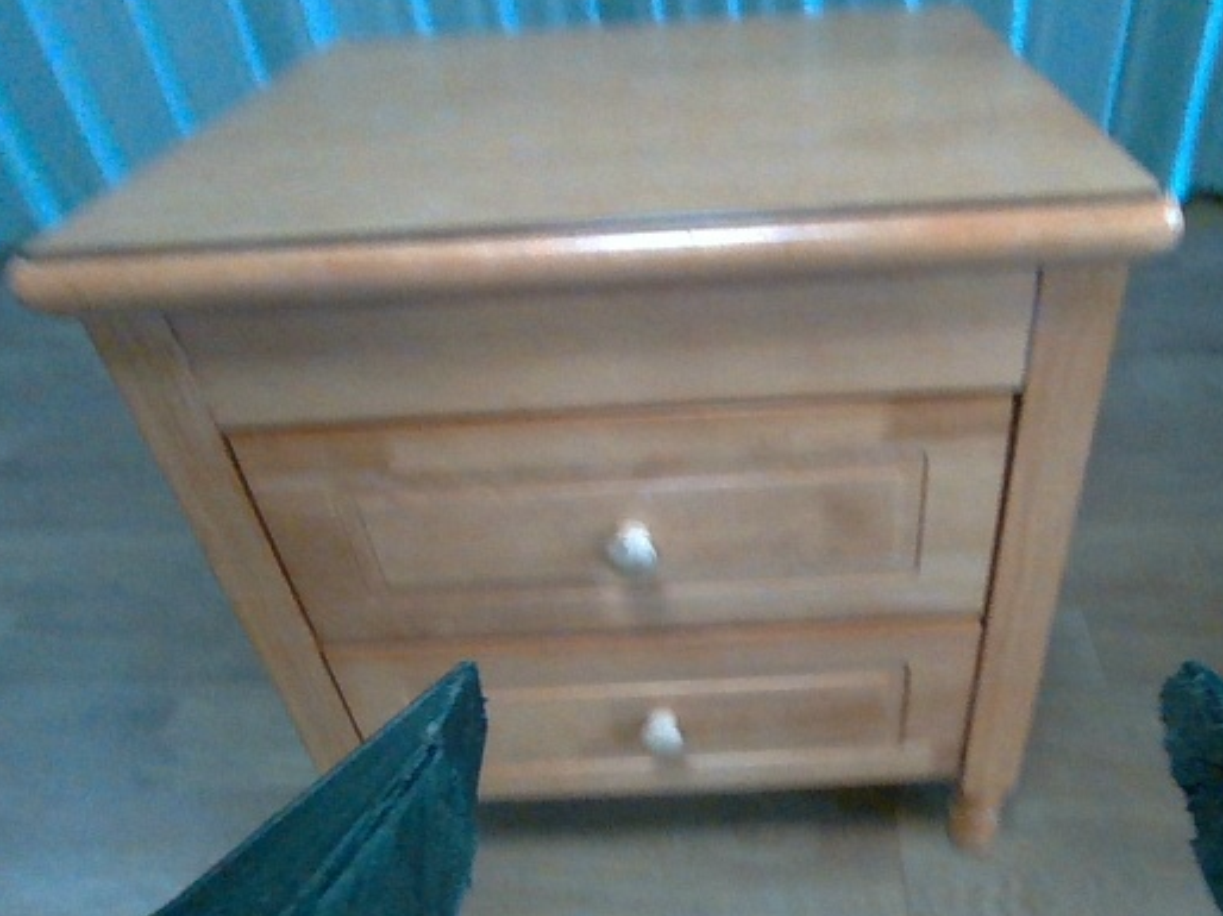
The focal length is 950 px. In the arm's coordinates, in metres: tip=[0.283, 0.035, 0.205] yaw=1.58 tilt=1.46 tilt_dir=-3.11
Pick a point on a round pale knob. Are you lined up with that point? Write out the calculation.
Round pale knob: at (634, 550)
Spot straight below the gripper: below the image
Error right in the image ≈ -0.081 m
Error up in the image ≈ 0.287 m
Image right, in the arm's axes = (cos(yaw), sin(yaw)) = (cos(1.58), sin(1.58)) = (-0.009, 1.000)
Image up, in the arm's axes = (-sin(yaw), cos(yaw)) = (-1.000, -0.009)
Move = error right * image right + error up * image up = -0.081 * (-0.009, 1.000) + 0.287 * (-1.000, -0.009) = (-0.286, -0.084) m
Target = tip + move = (0.283, 0.035) + (-0.286, -0.084) = (-0.003, -0.049) m
Distance to move = sqrt((-0.286)^2 + (-0.084)^2) = 0.298 m
Lined up (within 0.02 m)? 0.298 >= 0.02, so no
